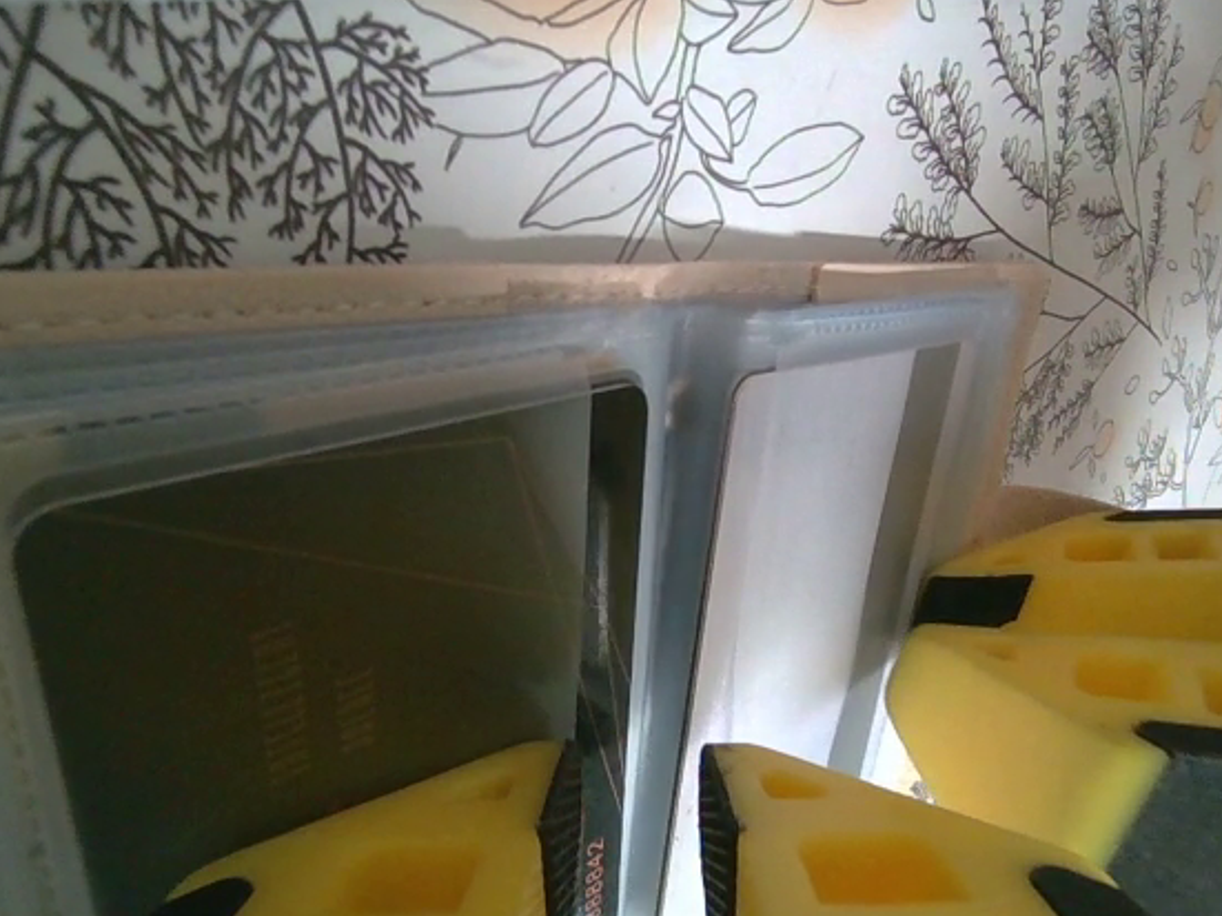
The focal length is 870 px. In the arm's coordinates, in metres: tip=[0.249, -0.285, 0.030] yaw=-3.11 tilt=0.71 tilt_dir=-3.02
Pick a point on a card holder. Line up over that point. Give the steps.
Card holder: at (273, 546)
Where the gripper would land: (598, 747)
Error right in the image ≈ -0.030 m
Error up in the image ≈ 0.036 m
Image right, in the arm's axes = (cos(yaw), sin(yaw)) = (cos(-3.11), sin(-3.11)) = (-1.000, -0.032)
Image up, in the arm's axes = (-sin(yaw), cos(yaw)) = (0.032, -1.000)
Move = error right * image right + error up * image up = -0.030 * (-1.000, -0.032) + 0.036 * (0.032, -1.000) = (0.031, -0.035) m
Target = tip + move = (0.249, -0.285) + (0.031, -0.035) = (0.280, -0.320) m
Distance to move = sqrt(0.031^2 + (-0.035)^2) = 0.047 m
Lined up before the move (within 0.02 m)? 0.047 >= 0.02, so no
